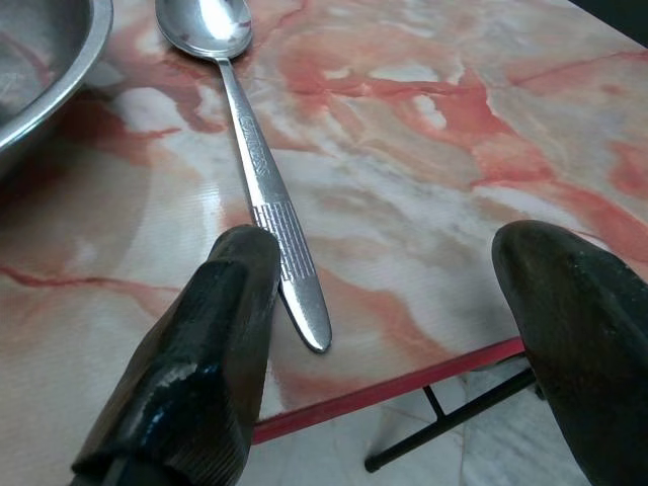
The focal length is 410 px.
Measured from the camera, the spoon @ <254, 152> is 13.6 centimetres away.
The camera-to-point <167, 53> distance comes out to 17.3 centimetres.
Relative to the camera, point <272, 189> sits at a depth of 12.7 centimetres.
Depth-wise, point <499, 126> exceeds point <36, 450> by 9.8 centimetres.
